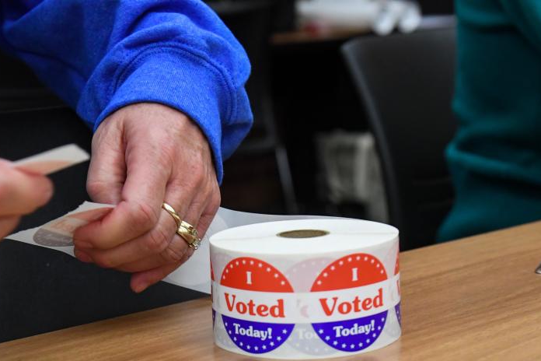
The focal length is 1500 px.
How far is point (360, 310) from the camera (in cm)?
92.0
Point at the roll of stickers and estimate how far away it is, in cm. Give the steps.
Location: (305, 287)
Edges: (212, 292), (399, 283)
Apparent span = sqrt((399 - 212)^2 + (292 - 283)^2) = 187 px
Physical span ≈ 11.6 cm
Distance from the camera = focal length * physical span / apparent span = 1500 * 11.6 / 187 = 93.0 cm
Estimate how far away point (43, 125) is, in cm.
122.5
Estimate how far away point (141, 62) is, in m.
1.087
